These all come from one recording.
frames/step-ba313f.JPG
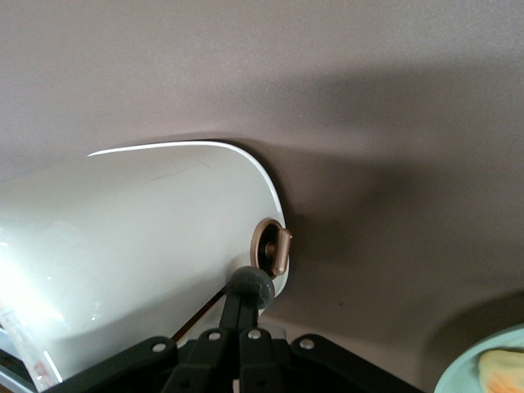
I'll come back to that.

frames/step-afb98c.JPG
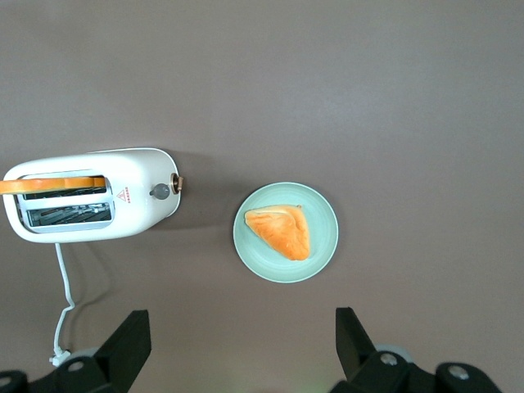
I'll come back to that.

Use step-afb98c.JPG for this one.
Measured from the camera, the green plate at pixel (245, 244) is 24.5 in away.
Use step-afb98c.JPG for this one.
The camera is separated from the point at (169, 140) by 23.7 in.
